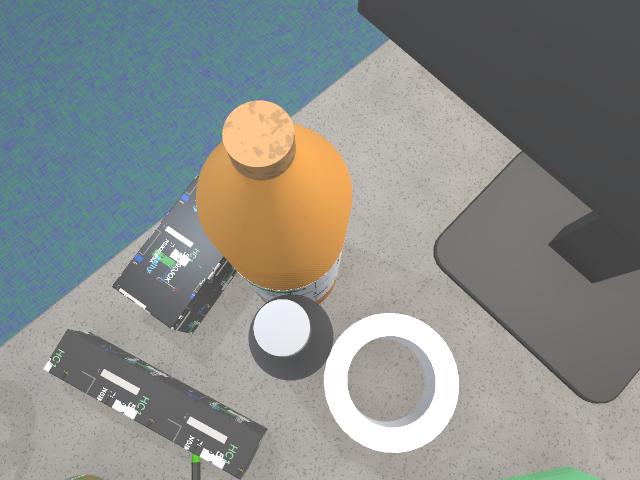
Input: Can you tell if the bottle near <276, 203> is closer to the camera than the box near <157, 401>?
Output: yes
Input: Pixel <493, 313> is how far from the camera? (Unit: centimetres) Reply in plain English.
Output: Depth: 50 cm.
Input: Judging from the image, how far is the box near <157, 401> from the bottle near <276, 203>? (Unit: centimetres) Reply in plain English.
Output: It comes to 28 cm.
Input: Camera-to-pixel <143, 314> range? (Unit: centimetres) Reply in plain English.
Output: The depth is 51 cm.
